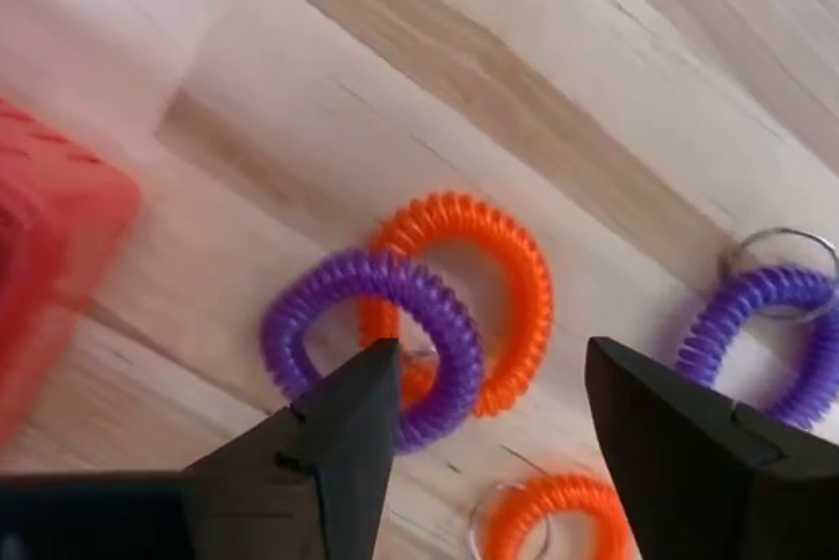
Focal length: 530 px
Aligning the claw with the orange spring keychain at (451,216) in the gripper's own frame takes 0.010 m to the left and 0.025 m up.
The red basket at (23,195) lies to the gripper's left.
The lateral and vertical move bringing the gripper in line with the purple spring keychain at (356,273) is 0.031 m to the left and 0.014 m up.
By my estimate, the red basket is 0.066 m from the camera.
The forward distance from the fingertips along the tool axis to the orange spring keychain at (451,216) is 0.021 m.
